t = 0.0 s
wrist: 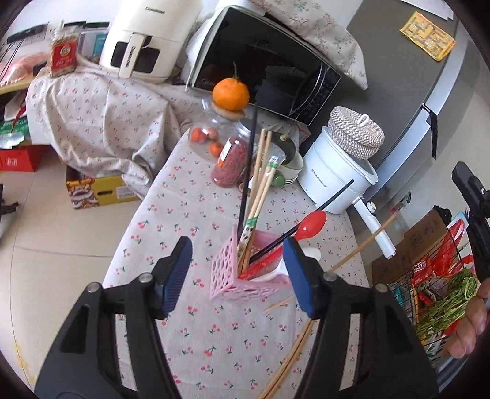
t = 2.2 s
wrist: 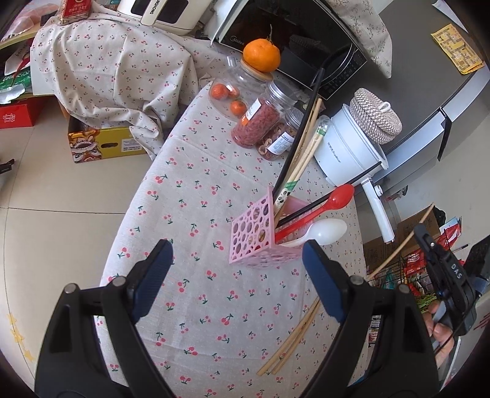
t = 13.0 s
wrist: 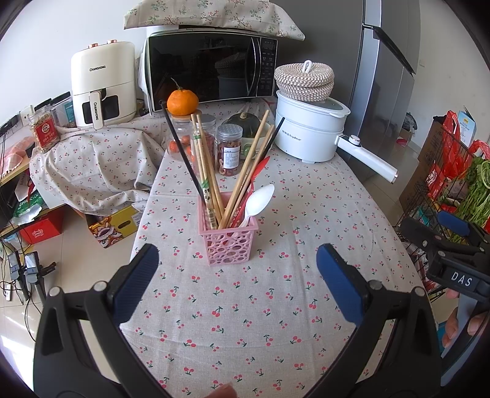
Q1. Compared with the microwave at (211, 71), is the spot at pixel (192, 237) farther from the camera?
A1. No

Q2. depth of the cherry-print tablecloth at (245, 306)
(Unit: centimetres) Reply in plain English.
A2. From the viewpoint of this photo, the cherry-print tablecloth at (245, 306) is 24.5 centimeters away.

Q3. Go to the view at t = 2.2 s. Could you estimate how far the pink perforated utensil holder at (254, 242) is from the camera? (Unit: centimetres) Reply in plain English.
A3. The pink perforated utensil holder at (254, 242) is at a depth of 21.2 centimeters.

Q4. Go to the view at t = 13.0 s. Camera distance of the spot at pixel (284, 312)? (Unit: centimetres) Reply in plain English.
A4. From the lens, the spot at pixel (284, 312) is about 23.6 centimeters away.

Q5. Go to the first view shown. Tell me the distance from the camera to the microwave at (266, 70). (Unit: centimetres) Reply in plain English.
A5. Seen from the camera, the microwave at (266, 70) lies at a depth of 44.1 centimeters.

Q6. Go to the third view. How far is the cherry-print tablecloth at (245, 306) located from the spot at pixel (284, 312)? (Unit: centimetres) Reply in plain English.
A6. From the cherry-print tablecloth at (245, 306) to the spot at pixel (284, 312) it is 6.1 centimeters.

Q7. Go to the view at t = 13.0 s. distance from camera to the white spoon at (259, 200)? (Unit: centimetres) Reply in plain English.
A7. Looking through the camera, the white spoon at (259, 200) is about 24.1 centimeters away.

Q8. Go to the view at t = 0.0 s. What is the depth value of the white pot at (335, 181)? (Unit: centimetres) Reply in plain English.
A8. The depth of the white pot at (335, 181) is 44.7 centimeters.

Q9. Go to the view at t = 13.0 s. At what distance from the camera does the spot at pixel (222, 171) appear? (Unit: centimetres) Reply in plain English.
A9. Measured from the camera, the spot at pixel (222, 171) is 46.9 centimeters away.

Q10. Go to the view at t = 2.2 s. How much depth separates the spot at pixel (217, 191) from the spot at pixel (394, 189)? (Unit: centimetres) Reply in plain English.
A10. The difference in camera distance, the spot at pixel (394, 189) minus the spot at pixel (217, 191), is 60.7 centimeters.

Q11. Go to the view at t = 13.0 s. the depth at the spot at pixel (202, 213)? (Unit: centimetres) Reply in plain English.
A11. The scene depth at the spot at pixel (202, 213) is 26.2 centimeters.

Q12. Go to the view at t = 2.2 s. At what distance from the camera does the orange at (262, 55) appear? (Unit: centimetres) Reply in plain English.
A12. The orange at (262, 55) appears at a camera distance of 29.3 centimeters.

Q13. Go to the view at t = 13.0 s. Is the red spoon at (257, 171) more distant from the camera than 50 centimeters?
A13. No

